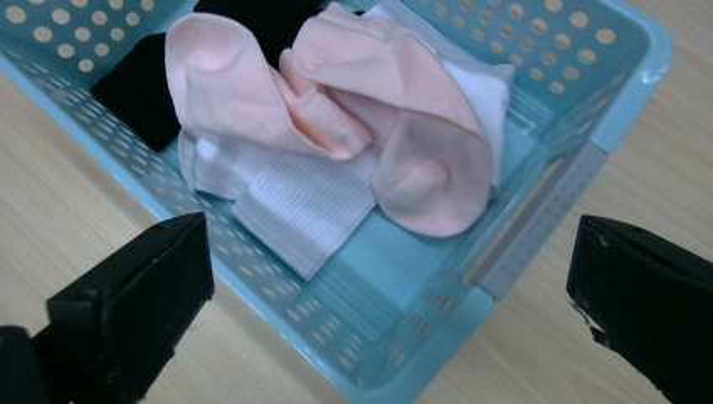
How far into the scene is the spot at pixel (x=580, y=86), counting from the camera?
From the viewpoint of this photo, the spot at pixel (x=580, y=86) is 20.8 cm away.

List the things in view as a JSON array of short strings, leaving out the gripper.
["blue plastic basket", "pink socks", "white socks", "black socks", "light wood-look surface"]

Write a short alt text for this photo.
A light blue plastic basket holding pink, white and black socks sits on a pale wood-look surface between two black gripper fingers.

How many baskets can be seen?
There is one basket.

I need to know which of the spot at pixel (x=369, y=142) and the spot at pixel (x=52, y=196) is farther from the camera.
Given the spot at pixel (x=369, y=142) and the spot at pixel (x=52, y=196), the farther one from the lens is the spot at pixel (x=52, y=196).

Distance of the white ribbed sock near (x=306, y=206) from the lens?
In camera coordinates, the white ribbed sock near (x=306, y=206) has a depth of 22.8 cm.

